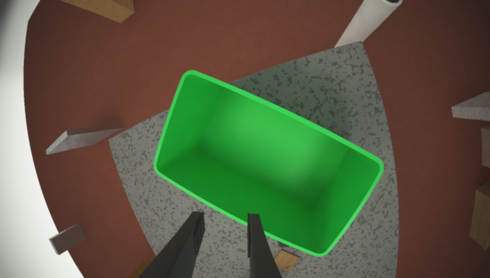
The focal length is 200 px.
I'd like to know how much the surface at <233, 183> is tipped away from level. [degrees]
90°
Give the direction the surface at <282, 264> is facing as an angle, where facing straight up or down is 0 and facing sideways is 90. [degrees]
0°
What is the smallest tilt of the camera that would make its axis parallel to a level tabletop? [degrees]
75°
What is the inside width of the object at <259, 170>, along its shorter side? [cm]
18 cm
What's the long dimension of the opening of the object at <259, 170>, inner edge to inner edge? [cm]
34 cm
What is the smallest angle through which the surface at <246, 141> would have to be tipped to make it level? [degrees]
0°
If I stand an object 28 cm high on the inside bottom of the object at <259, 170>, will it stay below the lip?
no
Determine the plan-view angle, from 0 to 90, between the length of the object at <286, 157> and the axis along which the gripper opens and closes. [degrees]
23°
